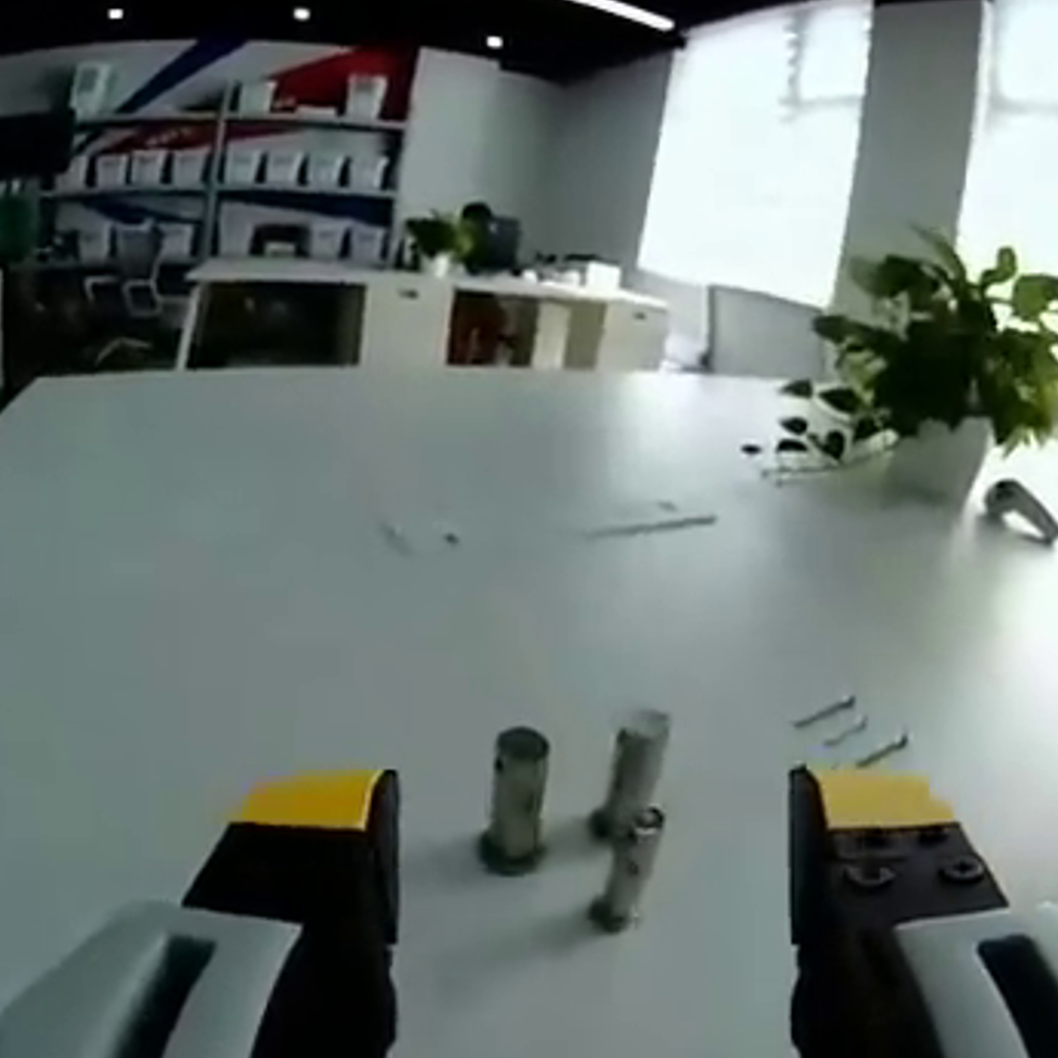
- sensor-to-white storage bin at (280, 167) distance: 4218mm
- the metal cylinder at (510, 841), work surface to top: 62mm
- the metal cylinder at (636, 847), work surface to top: 62mm
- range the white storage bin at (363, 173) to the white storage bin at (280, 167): 682mm
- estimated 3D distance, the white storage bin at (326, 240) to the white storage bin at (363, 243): 303mm
